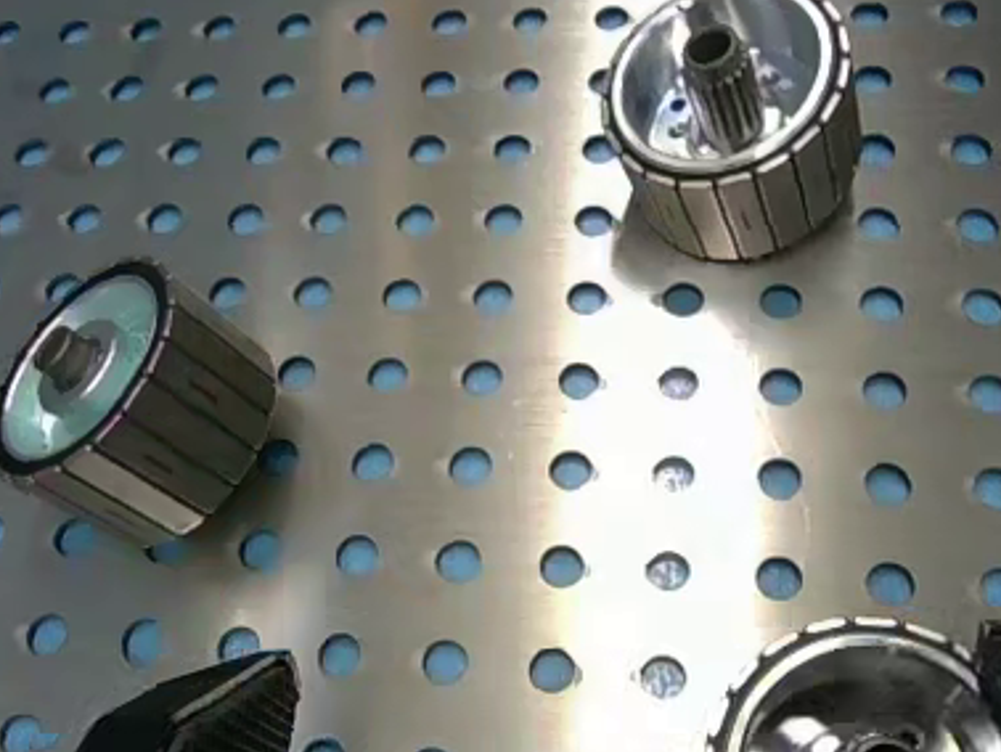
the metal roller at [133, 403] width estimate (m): 0.036
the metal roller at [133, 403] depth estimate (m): 0.138
